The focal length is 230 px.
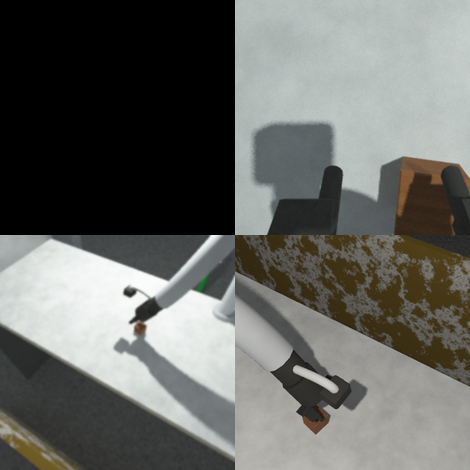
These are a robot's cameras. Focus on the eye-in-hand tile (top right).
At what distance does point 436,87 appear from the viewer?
5.70 inches

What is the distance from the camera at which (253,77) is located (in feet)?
0.592

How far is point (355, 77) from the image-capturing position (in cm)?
15.9

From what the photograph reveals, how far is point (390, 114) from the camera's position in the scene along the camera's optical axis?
0.504ft

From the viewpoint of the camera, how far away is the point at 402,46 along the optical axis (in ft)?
0.490

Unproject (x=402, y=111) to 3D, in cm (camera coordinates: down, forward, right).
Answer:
(-0.4, 15.1, 3.4)

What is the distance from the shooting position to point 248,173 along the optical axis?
0.186 metres

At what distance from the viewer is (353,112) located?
16.1cm

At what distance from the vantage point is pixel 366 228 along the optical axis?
0.162 metres

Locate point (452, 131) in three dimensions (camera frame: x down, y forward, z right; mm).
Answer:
(9, 143, 64)

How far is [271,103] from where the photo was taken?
0.582 ft
